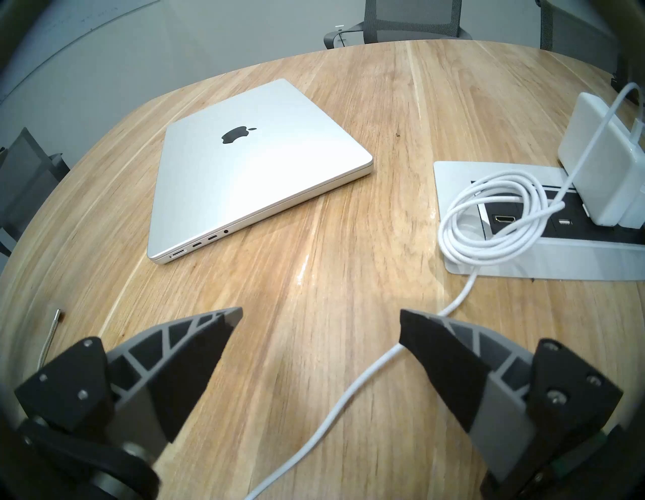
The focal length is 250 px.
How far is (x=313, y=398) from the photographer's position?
130mm

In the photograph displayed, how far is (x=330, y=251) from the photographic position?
187 mm

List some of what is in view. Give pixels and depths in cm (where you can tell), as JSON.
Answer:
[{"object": "power plate", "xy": [454, 171], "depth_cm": 21.2}, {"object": "coil", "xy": [496, 223], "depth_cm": 17.1}, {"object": "white brick", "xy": [607, 160]}]

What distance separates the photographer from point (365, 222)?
0.197 metres

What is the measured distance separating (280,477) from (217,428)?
46mm

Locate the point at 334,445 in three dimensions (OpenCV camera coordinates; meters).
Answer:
(0.008, 0.104, 0.114)

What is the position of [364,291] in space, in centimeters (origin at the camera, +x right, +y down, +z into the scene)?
(3.0, 3.1, 16.2)

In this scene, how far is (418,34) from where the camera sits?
2.965ft

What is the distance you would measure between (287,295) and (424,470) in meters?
0.129

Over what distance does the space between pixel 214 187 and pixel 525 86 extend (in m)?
0.459

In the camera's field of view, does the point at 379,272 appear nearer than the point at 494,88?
Yes

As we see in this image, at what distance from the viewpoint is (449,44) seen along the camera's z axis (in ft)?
1.473

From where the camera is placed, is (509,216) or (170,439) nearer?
(170,439)

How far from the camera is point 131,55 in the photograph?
5.702 feet

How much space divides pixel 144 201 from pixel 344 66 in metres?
0.418

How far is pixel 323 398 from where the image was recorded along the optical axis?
129 millimetres

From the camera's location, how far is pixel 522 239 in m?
0.119

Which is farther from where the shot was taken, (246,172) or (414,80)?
(414,80)
